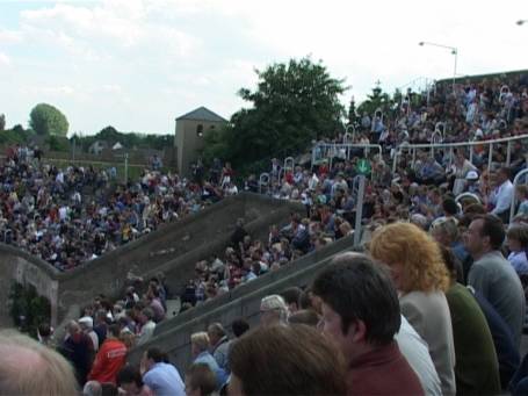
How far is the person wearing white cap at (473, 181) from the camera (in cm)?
1288.7
